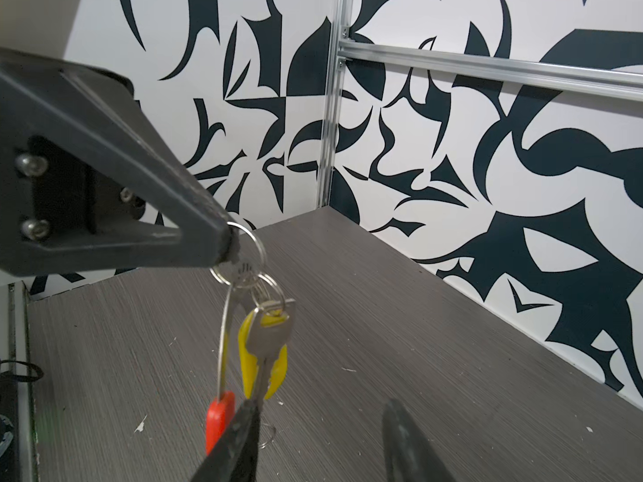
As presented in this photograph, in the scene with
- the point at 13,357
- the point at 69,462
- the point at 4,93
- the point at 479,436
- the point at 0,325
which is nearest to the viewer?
the point at 4,93

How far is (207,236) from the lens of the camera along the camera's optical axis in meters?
0.101

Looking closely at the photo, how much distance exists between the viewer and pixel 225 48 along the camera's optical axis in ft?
2.016

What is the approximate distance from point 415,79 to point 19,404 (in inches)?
33.14

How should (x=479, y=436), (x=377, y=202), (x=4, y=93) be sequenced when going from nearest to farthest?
1. (x=4, y=93)
2. (x=479, y=436)
3. (x=377, y=202)

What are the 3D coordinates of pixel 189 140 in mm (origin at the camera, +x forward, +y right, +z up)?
(649, -287, 205)

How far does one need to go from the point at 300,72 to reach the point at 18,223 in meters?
0.758

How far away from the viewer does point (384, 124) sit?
2.448ft

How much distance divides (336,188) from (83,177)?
850 mm

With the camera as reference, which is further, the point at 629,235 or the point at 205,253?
the point at 629,235

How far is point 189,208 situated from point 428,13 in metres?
0.697

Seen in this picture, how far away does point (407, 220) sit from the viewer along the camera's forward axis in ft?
2.516

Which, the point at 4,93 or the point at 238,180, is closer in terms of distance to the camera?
the point at 4,93

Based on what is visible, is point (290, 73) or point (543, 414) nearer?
point (543, 414)

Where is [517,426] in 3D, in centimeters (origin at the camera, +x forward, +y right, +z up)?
(42.6, 28.3, -25.1)

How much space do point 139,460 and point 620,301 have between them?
73.5 cm

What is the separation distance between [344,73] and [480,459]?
2.667 ft

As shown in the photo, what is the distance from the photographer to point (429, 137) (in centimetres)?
66.5

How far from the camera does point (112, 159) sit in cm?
9.3

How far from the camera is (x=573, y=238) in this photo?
51.3 cm

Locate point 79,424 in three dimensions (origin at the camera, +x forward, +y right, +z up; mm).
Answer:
(375, -306, -217)

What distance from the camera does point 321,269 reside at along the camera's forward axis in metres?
0.677

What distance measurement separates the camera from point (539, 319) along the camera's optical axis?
1.913 feet
